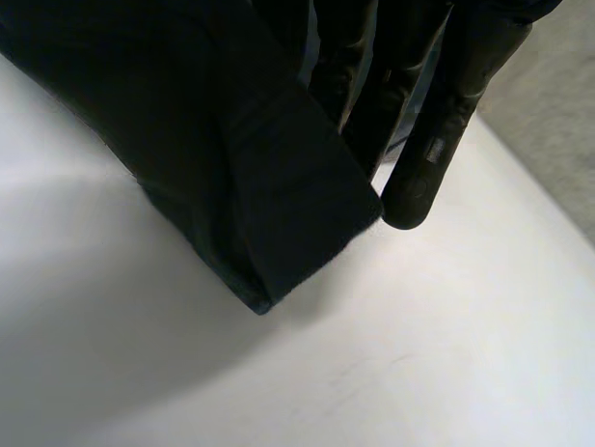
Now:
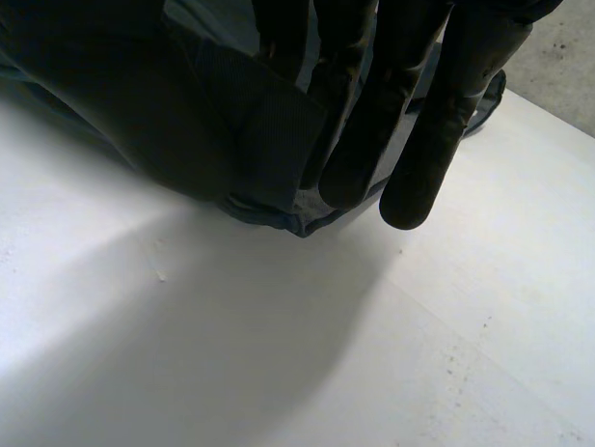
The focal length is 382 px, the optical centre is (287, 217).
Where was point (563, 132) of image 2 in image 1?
[572, 238]
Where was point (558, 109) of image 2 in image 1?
[576, 216]
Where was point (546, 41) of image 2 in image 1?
[584, 147]
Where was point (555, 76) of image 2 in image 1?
[583, 183]
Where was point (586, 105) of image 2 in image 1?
out of view
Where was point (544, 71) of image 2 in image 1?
[573, 175]
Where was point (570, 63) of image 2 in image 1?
out of view
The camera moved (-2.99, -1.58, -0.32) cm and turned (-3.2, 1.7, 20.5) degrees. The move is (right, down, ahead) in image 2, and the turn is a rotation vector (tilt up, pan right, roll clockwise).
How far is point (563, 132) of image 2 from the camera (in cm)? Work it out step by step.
Same point in image 1: (572, 238)
Lens distortion: small
Corrected for the turn = (572, 238) rotated by (3.2, -1.7, -20.5) degrees = (542, 119)
Parallax in x = 542 - 563 = -21 px
Pixels from centre = 542 - 287 = 255 px
Depth = (focal length × move right - pixels from centre × move ahead) / parallax = (382 × (-2.99) - 255 × (-0.32)) / (-21) = (-1142.18 - (-81.6)) / (-21) = -1060.58 / (-21) = 50.5 cm
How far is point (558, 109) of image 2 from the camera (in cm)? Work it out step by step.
Same point in image 1: (576, 216)
Lens distortion: small
Corrected for the turn = (576, 216) rotated by (3.2, -1.7, -20.5) degrees = (539, 97)
Parallax in x = 539 - 558 = -19 px
Pixels from centre = 539 - 287 = 252 px
Depth = (focal length × move right - pixels from centre × move ahead) / parallax = (382 × (-2.99) - 252 × (-0.32)) / (-19) = (-1142.18 - (-80.64)) / (-19) = -1061.54 / (-19) = 55.9 cm
